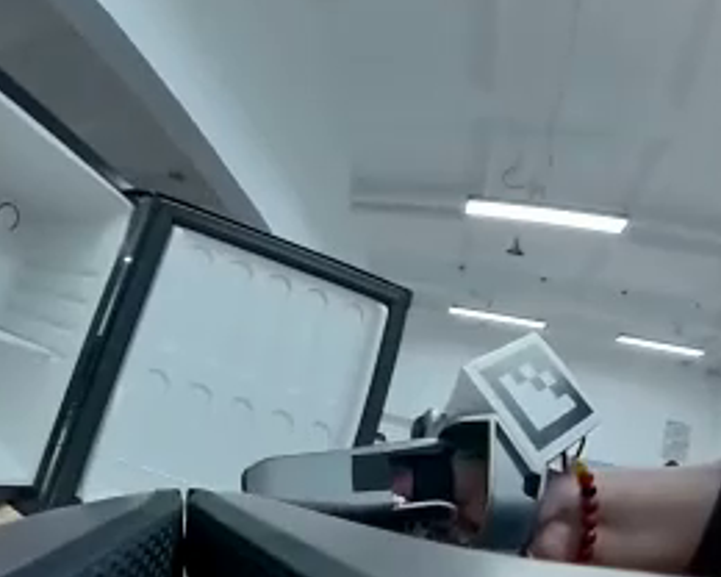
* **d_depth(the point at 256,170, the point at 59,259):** 6.9 feet
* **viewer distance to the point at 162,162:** 11.4 feet
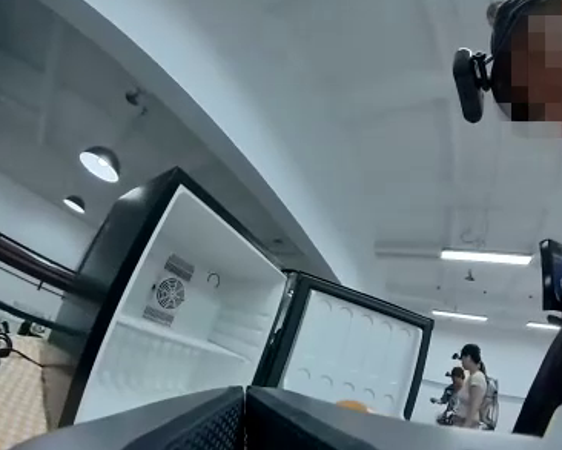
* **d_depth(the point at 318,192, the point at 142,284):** 7.3 feet
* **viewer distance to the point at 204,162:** 10.4 feet
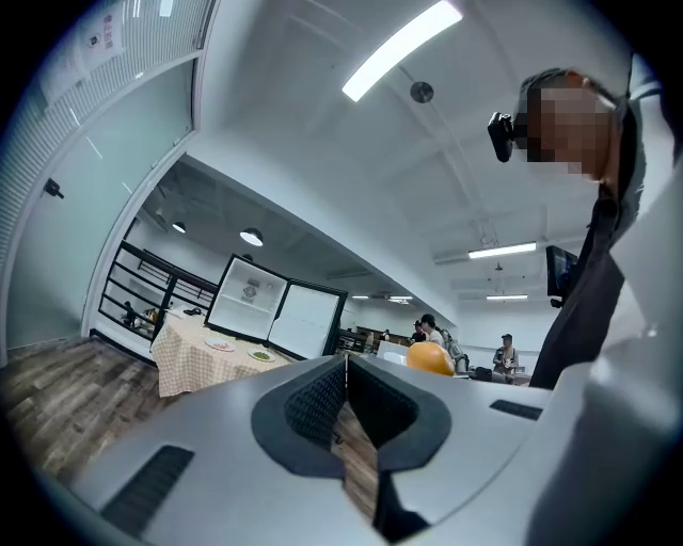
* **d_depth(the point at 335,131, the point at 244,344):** 4.2 feet
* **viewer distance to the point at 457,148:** 5.8 feet
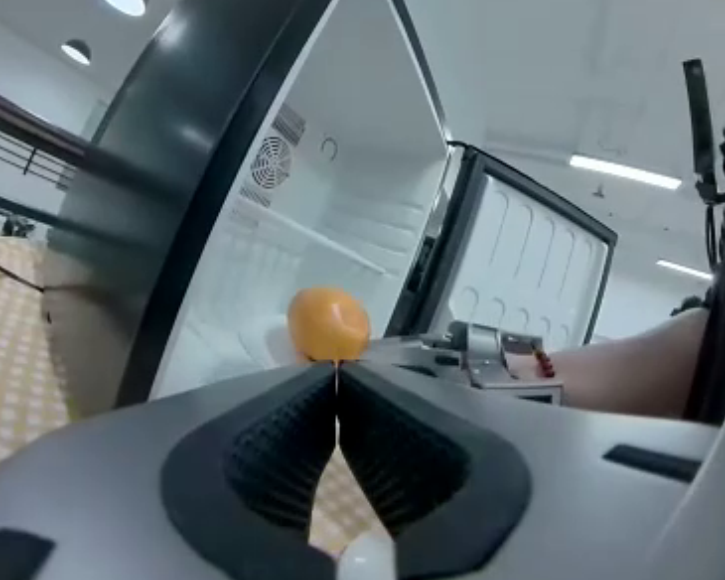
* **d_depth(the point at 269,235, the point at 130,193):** 1.0 feet
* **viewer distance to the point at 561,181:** 13.8 feet
